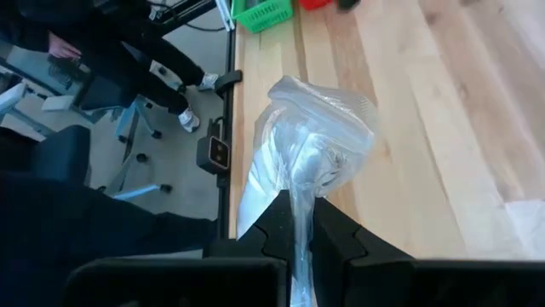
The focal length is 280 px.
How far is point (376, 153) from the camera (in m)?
0.338
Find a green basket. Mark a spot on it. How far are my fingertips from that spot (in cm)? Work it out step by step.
Where the fingertips would meet: at (299, 202), depth ≈ 10.9 cm
Green basket: at (271, 13), depth ≈ 49.9 cm
Forward = object depth - fingertip depth = 49.9 - 10.9 = 39.0 cm
Right of the fingertips ≈ -1.4 cm
Down from the fingertips ≈ -27.5 cm
Distance = sqrt(forward^2 + right^2 + down^2) = sqrt(39.0^2 + (-1.4)^2 + (-27.5)^2) = 47.7 cm
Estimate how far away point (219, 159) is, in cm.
40.8
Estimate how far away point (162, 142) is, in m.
1.841
